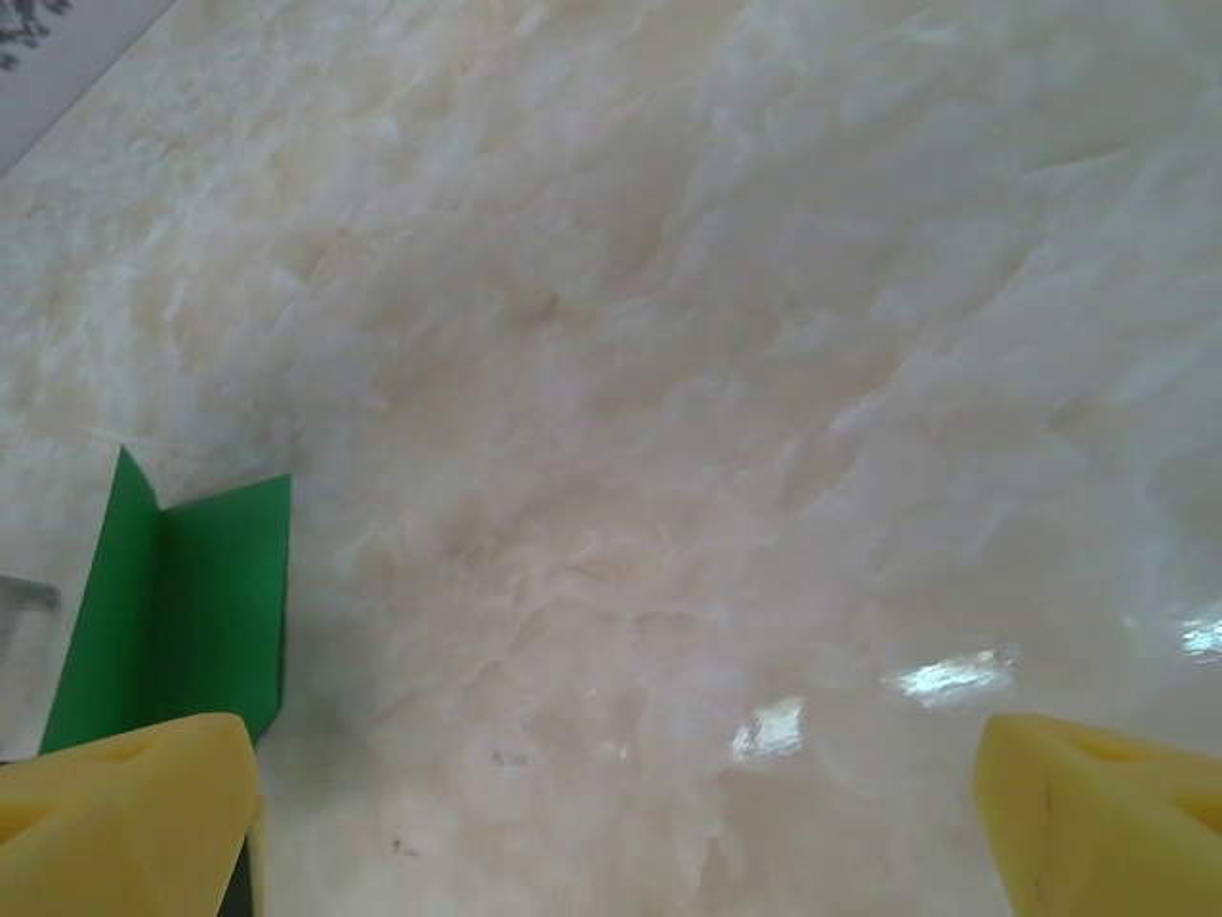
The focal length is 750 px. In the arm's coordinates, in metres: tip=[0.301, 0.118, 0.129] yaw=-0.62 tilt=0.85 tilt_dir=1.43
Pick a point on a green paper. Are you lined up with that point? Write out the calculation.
Green paper: at (180, 621)
Spot straight below the gripper: (828, 711)
Offset right in the image ≈ -0.276 m
Offset up in the image ≈ 0.034 m
Image right, in the arm's axes = (cos(yaw), sin(yaw)) = (cos(-0.62), sin(-0.62)) = (0.814, -0.581)
Image up, in the arm's axes = (-sin(yaw), cos(yaw)) = (0.581, 0.814)
Move = offset right × image right + offset up × image up = -0.276 × (0.814, -0.581) + 0.034 × (0.581, 0.814) = (-0.205, 0.188) m
Goal = tip + move = (0.301, 0.118) + (-0.205, 0.188) = (0.096, 0.306) m
Length of the move = √((-0.205)² + 0.188²) = 0.278 m
Lined up (within 0.02 m)? 0.278 ≥ 0.02, so no
